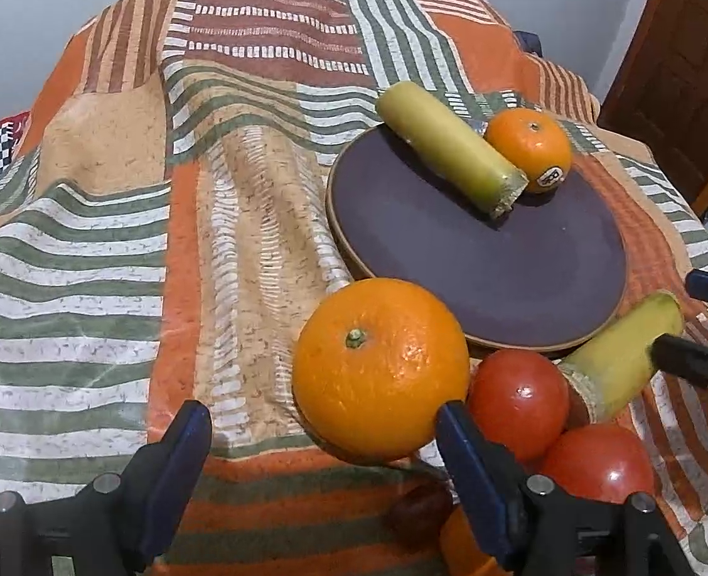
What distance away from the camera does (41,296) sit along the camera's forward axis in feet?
0.497

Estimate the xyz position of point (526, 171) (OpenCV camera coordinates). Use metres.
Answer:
(0.108, -0.073, 0.217)

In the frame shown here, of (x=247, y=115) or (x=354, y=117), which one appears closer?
(x=247, y=115)

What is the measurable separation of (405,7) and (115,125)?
1.247ft

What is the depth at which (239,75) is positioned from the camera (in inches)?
10.36

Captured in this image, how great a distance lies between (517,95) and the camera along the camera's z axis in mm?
347

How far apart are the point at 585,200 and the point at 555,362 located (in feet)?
0.448

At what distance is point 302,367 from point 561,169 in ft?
0.665

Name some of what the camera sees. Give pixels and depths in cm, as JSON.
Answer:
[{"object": "striped patchwork cloth", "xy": [74, 253], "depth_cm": 17.9}, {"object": "round dark purple plate", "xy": [482, 266], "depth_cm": 20.4}]

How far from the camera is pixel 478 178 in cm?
21.2

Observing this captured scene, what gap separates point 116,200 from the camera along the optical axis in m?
0.215

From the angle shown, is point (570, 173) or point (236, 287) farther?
point (570, 173)

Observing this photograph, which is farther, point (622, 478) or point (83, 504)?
point (622, 478)

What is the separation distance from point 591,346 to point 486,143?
0.441ft

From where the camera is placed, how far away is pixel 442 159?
22.2 centimetres

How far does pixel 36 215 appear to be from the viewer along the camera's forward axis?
16.8 cm

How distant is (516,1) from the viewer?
115.4 cm

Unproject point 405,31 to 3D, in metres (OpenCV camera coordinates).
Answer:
(0.062, -0.284, 0.358)
